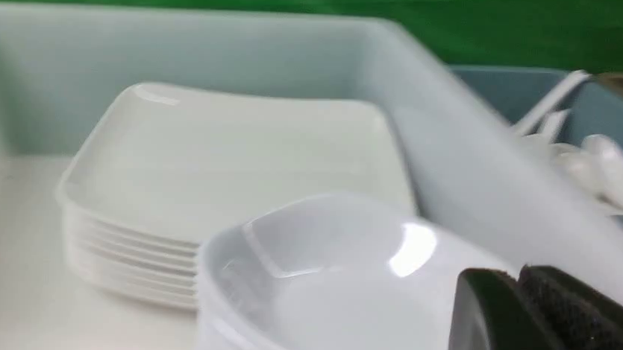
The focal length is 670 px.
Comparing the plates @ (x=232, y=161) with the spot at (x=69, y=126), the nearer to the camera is the plates @ (x=232, y=161).
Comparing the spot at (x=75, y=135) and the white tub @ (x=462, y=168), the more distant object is the spot at (x=75, y=135).
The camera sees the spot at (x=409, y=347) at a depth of 29.0 centimeters.
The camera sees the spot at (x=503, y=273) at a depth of 11.6 centimeters.
